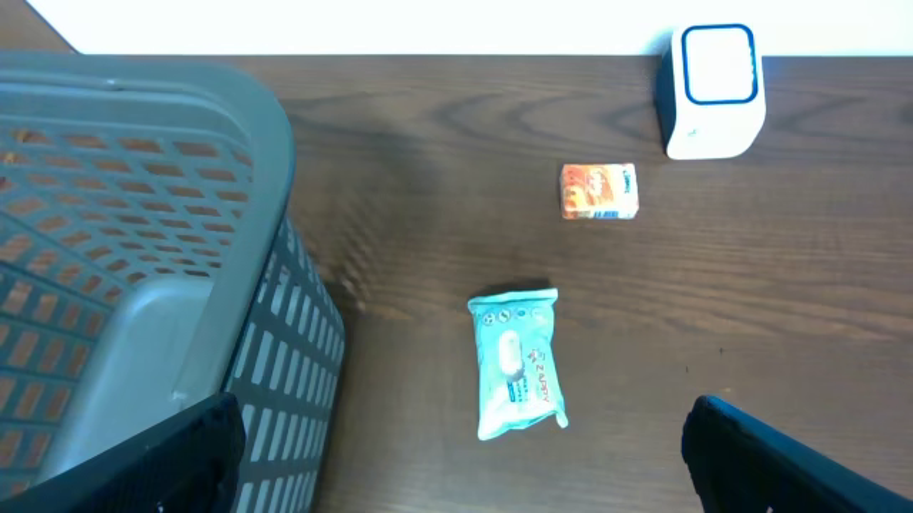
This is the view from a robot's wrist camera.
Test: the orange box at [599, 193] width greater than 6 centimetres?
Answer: yes
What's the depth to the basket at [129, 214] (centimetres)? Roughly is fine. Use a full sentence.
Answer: Measured from the camera, the basket at [129, 214] is 35 centimetres away.
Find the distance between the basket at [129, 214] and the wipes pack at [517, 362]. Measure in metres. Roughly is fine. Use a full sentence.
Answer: Measured in 3D, the distance from the basket at [129, 214] to the wipes pack at [517, 362] is 0.33 metres.
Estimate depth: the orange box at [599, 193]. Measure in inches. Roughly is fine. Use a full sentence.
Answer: In camera coordinates, the orange box at [599, 193] has a depth of 19 inches.
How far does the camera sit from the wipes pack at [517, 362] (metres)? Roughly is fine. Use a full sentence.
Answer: In this image, the depth of the wipes pack at [517, 362] is roughly 0.40 metres.
